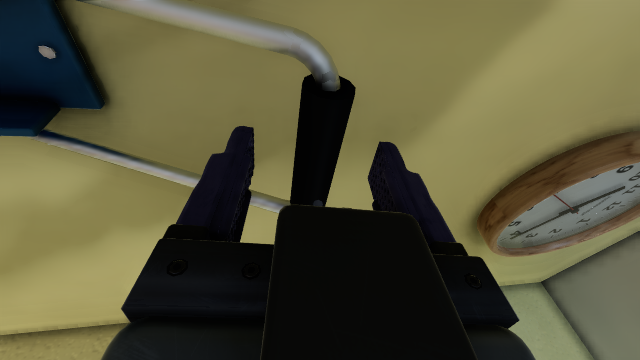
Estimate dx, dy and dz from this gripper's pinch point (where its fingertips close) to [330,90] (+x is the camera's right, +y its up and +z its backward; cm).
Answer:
(0.8, 2.6, 3.7)

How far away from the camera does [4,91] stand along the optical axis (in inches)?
8.16

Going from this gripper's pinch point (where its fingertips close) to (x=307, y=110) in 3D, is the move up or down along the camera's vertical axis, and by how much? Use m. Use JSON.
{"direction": "up", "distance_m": 0.018}

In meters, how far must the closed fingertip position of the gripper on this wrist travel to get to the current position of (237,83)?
0.132

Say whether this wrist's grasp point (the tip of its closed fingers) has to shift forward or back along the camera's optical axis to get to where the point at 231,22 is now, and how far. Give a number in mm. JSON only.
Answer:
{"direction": "back", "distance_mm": 47}

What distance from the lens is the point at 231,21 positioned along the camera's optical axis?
4.36 inches

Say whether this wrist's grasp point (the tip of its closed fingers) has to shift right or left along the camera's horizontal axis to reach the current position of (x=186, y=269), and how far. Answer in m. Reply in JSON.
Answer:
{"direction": "left", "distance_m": 0.030}

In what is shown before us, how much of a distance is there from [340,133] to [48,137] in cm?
23.9

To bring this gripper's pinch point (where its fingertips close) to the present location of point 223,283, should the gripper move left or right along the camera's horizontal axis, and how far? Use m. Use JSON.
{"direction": "left", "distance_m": 0.020}

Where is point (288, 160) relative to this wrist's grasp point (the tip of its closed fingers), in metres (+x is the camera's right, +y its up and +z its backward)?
(-0.036, 0.009, -0.163)

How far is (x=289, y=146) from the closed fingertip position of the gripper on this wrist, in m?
0.152

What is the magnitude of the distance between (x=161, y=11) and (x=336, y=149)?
0.100 meters

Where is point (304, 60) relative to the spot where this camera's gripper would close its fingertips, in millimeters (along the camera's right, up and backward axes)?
(-4, 37, 44)

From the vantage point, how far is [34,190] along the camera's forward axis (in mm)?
301

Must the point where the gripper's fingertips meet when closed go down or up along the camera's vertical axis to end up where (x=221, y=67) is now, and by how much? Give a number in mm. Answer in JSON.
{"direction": "up", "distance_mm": 83}

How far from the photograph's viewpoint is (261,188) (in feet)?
1.154

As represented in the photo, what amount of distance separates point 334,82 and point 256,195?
111 mm

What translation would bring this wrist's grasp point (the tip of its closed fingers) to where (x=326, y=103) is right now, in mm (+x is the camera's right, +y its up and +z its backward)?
(6, 19, 40)

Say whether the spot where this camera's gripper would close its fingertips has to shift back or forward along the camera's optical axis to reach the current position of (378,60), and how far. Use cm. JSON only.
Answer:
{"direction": "forward", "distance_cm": 8.5}

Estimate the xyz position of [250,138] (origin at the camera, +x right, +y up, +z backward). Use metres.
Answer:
(-0.036, 0.022, -0.137)
